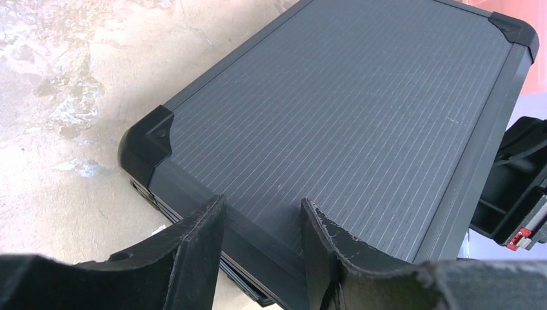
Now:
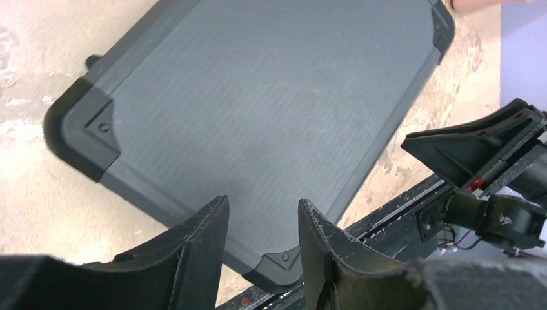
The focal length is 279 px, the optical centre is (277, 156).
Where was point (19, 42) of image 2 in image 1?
[104, 93]
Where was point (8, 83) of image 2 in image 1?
[86, 126]
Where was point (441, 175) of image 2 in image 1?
moved
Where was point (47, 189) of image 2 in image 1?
[93, 226]
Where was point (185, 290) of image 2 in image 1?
on the gripper
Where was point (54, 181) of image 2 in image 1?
[101, 219]
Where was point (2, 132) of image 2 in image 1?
[70, 168]
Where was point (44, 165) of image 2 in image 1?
[96, 202]
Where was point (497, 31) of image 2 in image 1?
hidden
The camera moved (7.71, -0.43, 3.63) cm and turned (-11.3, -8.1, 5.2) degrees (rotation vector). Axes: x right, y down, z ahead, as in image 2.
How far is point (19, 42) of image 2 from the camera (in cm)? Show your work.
In image 1: (104, 93)
Lens distortion: small
Without the rotation = (104, 93) rotated by (11.3, 8.1, -5.2) degrees = (139, 53)
Disparity in x = 139 - 19 = 120 px
Pixels from centre = 139 - 277 = -138 px
Depth = (focal length * move right - pixels from centre * move ahead) / disparity = (279 * 7.71 - (-138) * 3.63) / 120 = (2151.09 - (-500.94)) / 120 = 2652.03 / 120 = 22.1 cm
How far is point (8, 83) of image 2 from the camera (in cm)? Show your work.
In image 1: (86, 126)
Lens distortion: small
Without the rotation = (86, 126) rotated by (11.3, 8.1, -5.2) degrees = (130, 89)
Disparity in x = 130 - 8 = 122 px
Pixels from centre = 130 - 277 = -147 px
Depth = (focal length * move right - pixels from centre * move ahead) / disparity = (279 * 7.71 - (-147) * 3.63) / 122 = (2151.09 - (-533.61)) / 122 = 2684.7 / 122 = 22.0 cm
